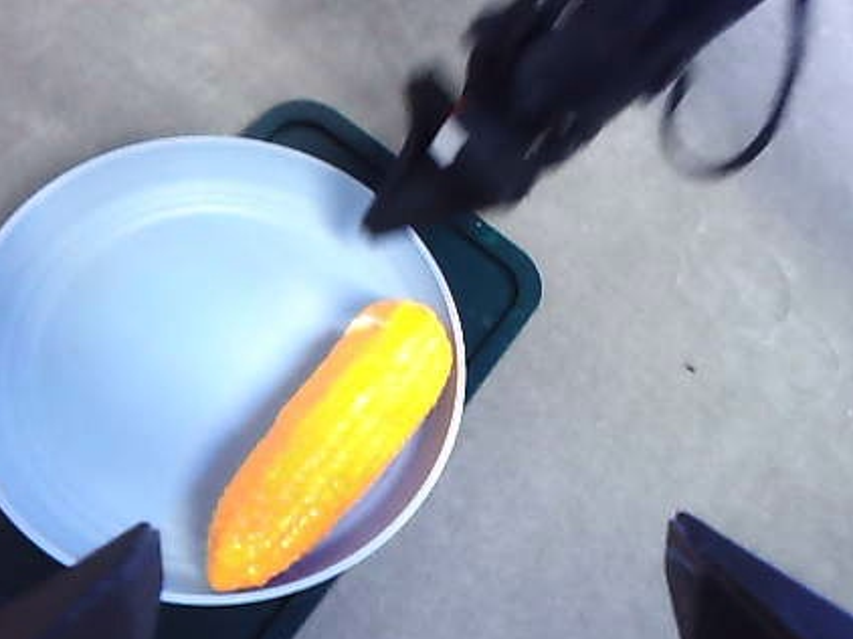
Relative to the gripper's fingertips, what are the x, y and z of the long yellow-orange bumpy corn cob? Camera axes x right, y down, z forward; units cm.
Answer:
(-1.9, -0.3, 23.6)
